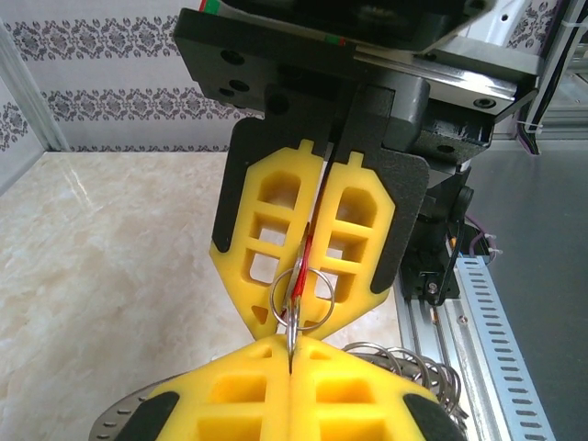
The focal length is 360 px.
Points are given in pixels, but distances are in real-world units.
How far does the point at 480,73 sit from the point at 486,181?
597 mm

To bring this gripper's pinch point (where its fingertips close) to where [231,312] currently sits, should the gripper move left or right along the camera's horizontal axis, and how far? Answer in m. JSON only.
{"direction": "left", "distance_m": 0.073}

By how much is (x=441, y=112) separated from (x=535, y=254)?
489mm

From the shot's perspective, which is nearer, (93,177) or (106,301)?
(106,301)

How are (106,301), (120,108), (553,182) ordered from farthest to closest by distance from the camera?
(120,108) > (553,182) > (106,301)

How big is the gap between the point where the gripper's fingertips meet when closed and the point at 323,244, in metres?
0.031

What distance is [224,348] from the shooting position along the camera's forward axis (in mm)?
426

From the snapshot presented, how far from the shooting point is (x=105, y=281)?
511 millimetres

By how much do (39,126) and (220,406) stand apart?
95.5 centimetres

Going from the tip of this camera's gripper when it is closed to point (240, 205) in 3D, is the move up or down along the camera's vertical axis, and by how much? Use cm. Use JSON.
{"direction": "up", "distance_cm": 3.9}

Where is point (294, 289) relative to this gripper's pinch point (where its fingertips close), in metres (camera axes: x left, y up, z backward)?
(-0.001, 0.015, -0.009)

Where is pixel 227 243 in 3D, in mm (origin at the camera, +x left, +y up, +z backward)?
(17, -6, -104)

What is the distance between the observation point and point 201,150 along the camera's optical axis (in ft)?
2.731

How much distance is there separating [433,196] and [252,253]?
368mm

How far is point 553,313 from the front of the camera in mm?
432

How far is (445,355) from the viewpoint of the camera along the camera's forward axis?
405mm

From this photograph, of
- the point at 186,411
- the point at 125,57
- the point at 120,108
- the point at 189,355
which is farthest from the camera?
the point at 120,108

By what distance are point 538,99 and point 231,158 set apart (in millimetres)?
749

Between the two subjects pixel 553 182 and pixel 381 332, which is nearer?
pixel 381 332

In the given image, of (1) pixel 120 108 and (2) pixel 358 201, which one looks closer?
(2) pixel 358 201

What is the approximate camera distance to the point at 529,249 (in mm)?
506

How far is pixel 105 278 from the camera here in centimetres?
51.4

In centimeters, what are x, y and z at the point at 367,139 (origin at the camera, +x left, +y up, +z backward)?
(-2.1, 2.2, -9.6)

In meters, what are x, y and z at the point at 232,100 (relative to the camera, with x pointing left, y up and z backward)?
(0.020, 0.044, -0.129)

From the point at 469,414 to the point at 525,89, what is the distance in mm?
364

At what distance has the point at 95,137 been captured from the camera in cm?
83.6

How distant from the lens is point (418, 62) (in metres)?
0.101
